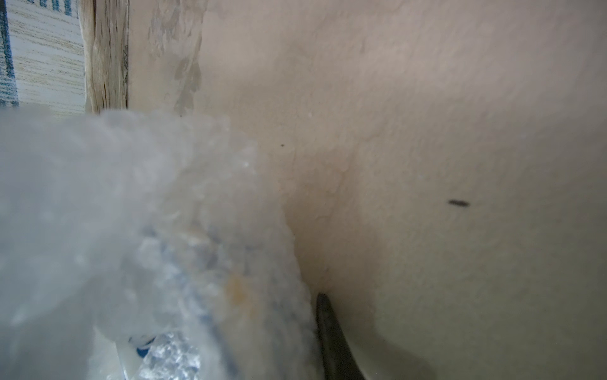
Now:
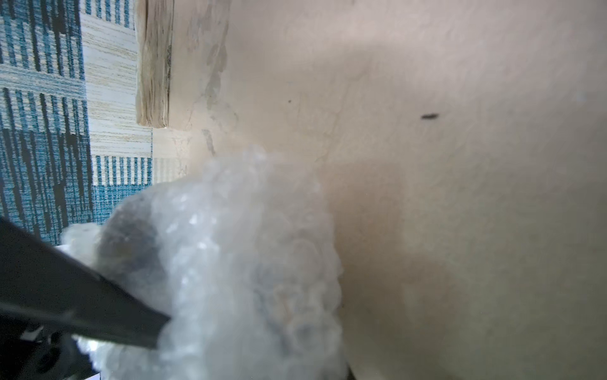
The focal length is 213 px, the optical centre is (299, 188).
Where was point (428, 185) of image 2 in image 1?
[456, 277]
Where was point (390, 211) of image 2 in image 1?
[409, 293]
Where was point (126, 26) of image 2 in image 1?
[67, 13]
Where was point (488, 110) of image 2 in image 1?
[531, 212]
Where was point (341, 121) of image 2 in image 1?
[348, 182]
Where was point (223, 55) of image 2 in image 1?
[196, 73]
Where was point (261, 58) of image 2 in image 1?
[245, 87]
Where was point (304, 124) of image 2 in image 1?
[302, 175]
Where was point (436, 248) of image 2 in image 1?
[464, 344]
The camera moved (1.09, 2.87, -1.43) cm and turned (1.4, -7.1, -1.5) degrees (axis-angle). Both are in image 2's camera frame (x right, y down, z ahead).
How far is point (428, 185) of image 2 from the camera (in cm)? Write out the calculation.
In image 1: (456, 277)
Lens distortion: small, but non-square pixels can throw off triangulation
Depth ≈ 7.2 cm
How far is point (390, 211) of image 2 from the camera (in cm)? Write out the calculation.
In image 1: (409, 293)
Lens distortion: small, but non-square pixels can throw off triangulation
Depth ≈ 8.2 cm
